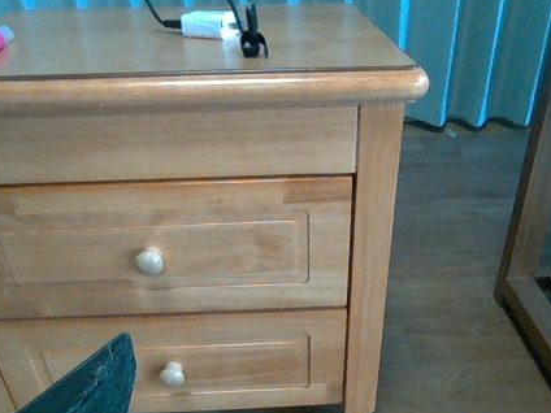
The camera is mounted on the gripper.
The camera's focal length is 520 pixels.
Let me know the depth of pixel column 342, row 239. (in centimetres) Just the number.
47.4
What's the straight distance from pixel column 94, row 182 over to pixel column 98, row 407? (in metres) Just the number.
0.394
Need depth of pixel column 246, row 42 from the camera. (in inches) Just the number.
17.5
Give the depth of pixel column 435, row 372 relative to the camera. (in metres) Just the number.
0.748
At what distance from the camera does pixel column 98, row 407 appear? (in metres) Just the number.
0.082
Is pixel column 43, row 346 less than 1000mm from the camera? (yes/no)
yes
